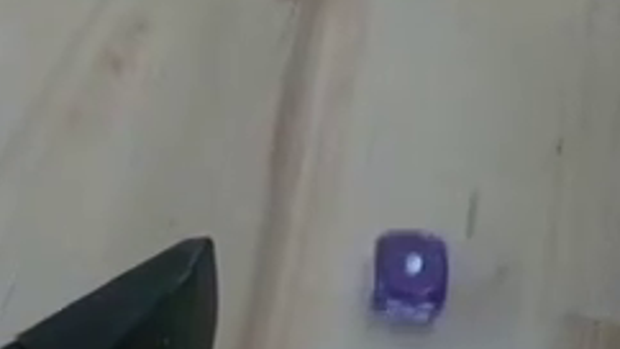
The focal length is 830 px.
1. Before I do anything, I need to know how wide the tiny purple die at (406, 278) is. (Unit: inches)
0.5 in or so.
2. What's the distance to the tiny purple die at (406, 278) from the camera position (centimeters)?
That's 15.2 cm.
